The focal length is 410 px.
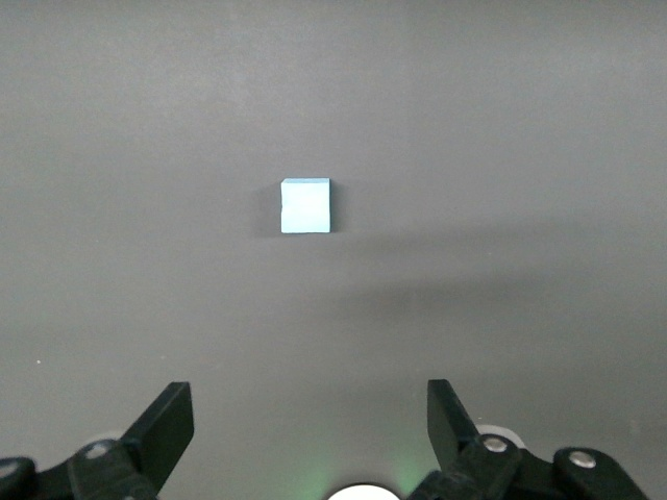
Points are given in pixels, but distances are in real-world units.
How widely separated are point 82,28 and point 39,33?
0.053 metres

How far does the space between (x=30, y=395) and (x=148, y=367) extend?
0.633 feet

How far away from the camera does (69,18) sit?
48.3 centimetres

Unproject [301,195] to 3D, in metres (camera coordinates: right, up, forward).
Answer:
(-0.042, 0.071, 0.485)

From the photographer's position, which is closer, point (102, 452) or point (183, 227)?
point (102, 452)

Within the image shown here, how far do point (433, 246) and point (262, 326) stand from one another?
27.3 cm

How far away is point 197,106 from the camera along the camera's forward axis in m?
0.513

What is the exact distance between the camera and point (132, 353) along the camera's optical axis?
1.975ft

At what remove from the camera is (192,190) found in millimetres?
540

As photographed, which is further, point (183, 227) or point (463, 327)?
point (463, 327)

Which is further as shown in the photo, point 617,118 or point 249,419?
point 249,419

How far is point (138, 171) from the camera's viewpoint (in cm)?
53.2

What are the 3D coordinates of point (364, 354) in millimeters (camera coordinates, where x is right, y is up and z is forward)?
(41, -151, 608)

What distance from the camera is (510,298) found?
588 millimetres

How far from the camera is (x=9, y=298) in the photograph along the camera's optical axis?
0.575m

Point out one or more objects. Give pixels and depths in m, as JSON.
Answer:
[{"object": "blue block", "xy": [306, 205], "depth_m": 0.488}]

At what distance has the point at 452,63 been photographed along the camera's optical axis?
50.3 centimetres

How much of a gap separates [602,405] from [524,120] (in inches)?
18.42
